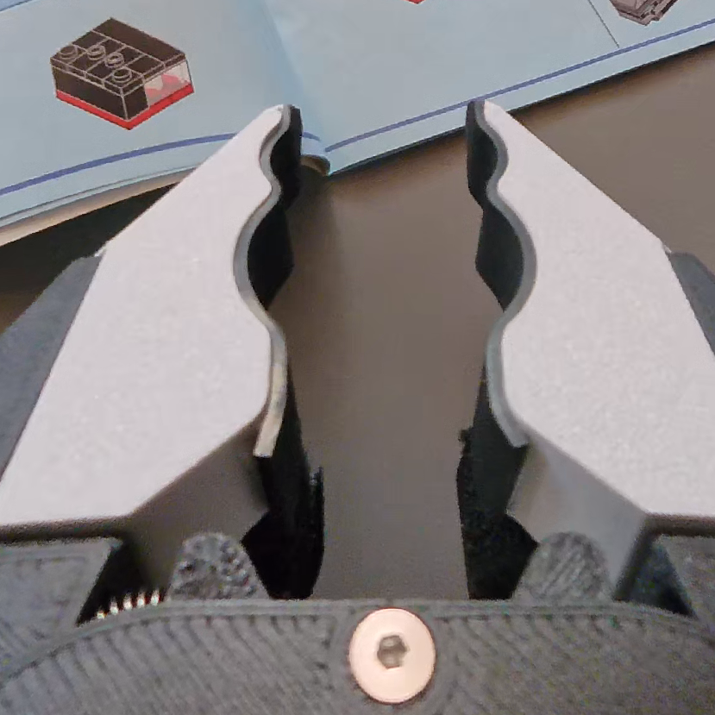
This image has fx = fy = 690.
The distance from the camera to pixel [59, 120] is 14 cm.
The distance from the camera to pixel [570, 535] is 7 cm.
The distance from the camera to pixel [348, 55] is 17 cm.
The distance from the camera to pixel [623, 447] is 7 cm.
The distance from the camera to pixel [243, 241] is 10 cm.
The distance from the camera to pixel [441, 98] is 17 cm.
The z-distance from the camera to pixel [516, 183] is 10 cm.
